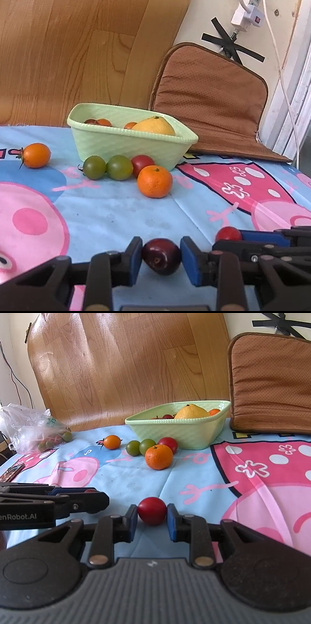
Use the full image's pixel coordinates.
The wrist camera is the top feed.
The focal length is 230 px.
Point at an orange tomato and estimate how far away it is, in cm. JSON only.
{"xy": [36, 155], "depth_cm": 23.2}
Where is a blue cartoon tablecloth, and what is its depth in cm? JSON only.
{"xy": [103, 205], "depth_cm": 21.9}
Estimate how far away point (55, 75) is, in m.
0.384
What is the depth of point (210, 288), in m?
0.162
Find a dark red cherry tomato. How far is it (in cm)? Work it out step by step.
Position in the image: (161, 260)
Edge pixels: (148, 242), (176, 270)
Size in pixels = sqrt((176 - 148)^2 + (270 - 242)^2) = 40 px
Physical size: about 2.7 cm
Depth = focal length * physical size / size in pixels = 230 * 2.7 / 40 = 15.5 cm
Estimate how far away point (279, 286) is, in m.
0.070
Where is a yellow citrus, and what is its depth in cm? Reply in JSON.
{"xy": [154, 125], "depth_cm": 30.1}
